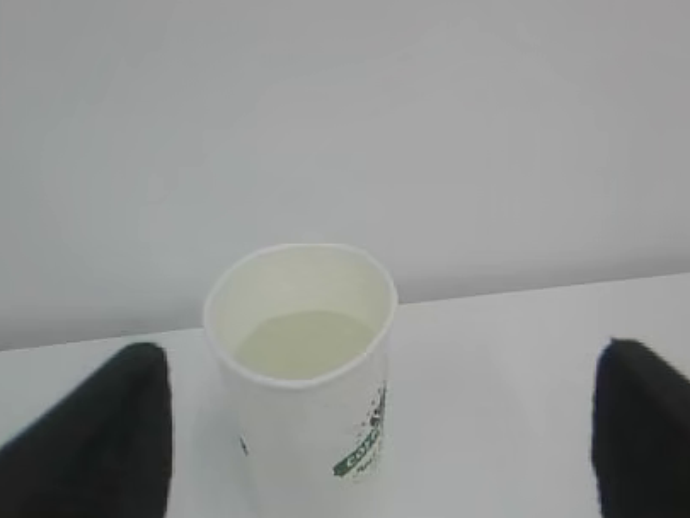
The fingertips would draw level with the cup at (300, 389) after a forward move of 0.156 metres.
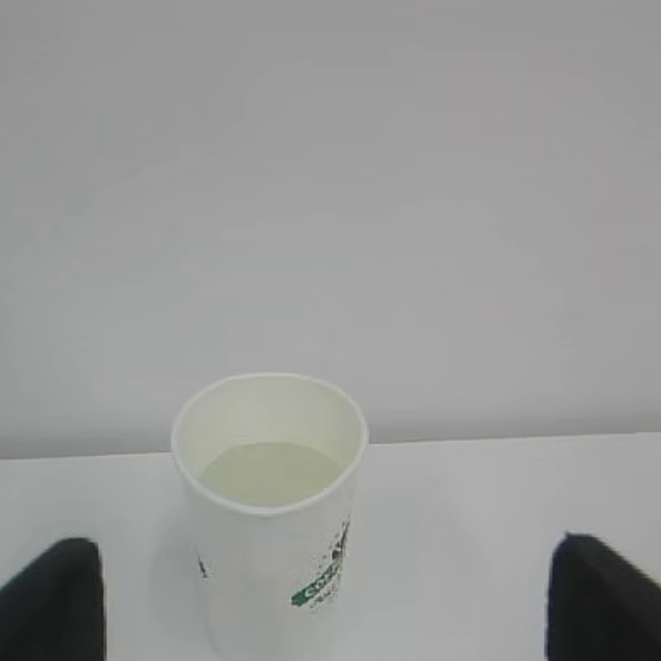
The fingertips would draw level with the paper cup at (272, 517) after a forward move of 0.160 metres.
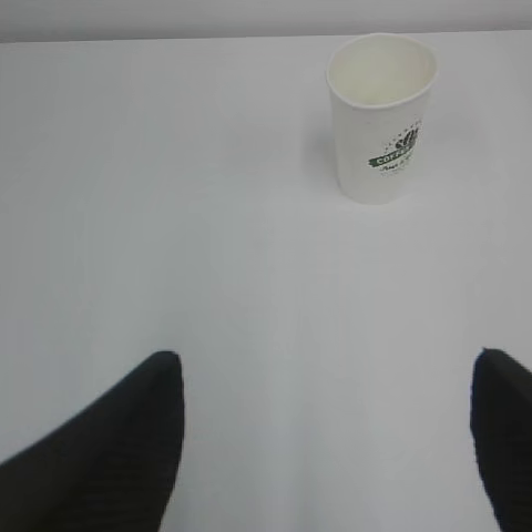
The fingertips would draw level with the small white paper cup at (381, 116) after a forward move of 0.285 metres.
